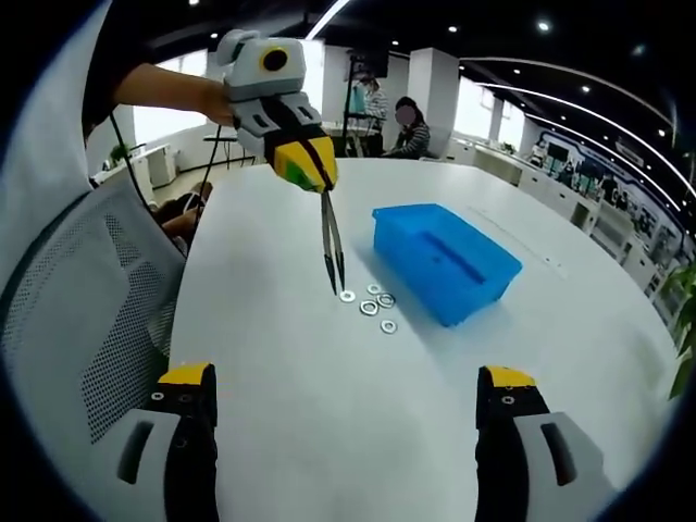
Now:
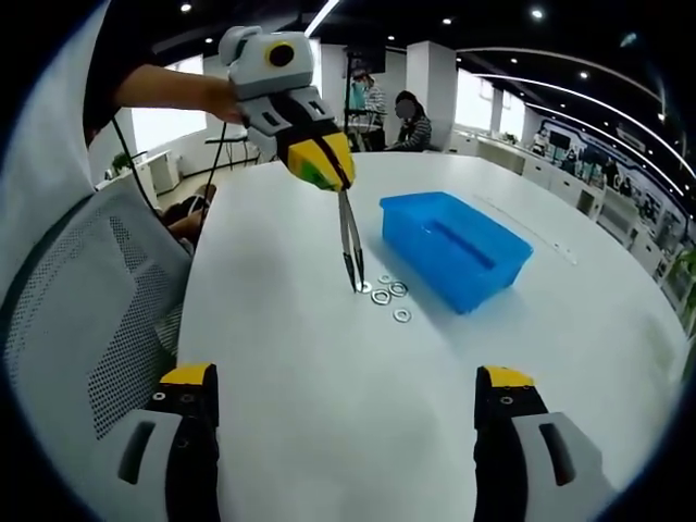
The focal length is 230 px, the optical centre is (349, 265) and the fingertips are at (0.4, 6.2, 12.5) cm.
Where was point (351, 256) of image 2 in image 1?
[332, 259]
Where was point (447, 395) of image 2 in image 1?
[432, 404]
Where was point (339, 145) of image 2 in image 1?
[324, 148]
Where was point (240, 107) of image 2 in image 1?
[233, 108]
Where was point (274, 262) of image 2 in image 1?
[264, 264]
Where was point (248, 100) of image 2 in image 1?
[241, 102]
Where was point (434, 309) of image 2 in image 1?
[420, 321]
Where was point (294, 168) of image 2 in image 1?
[279, 168]
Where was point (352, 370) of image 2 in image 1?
[339, 377]
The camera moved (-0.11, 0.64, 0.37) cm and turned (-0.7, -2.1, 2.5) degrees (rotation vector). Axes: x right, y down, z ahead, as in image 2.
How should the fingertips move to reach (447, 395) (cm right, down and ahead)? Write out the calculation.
Same point in image 1: (432, 404)
Lens distortion: too large to triangulate
Depth ~ 13.8 cm
Right of the camera ~ 7.1 cm
Down from the camera ~ 9.5 cm
From the fingertips = (right, down, depth) - fingertips = (7.1, 9.5, 13.8) - (0.4, 6.2, 12.5) = (6.7, 3.3, 1.3) cm
Between the fingers? no
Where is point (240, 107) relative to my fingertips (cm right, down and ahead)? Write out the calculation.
Same point in image 1: (233, 108)
Lens distortion: too large to triangulate
Depth ~ 15.0 cm
Right of the camera ~ -9.6 cm
Down from the camera ~ -14.0 cm
From the fingertips = (right, down, depth) - fingertips = (-9.6, -14.0, 15.0) - (0.4, 6.2, 12.5) = (-10.0, -20.2, 2.5) cm
Between the fingers? no
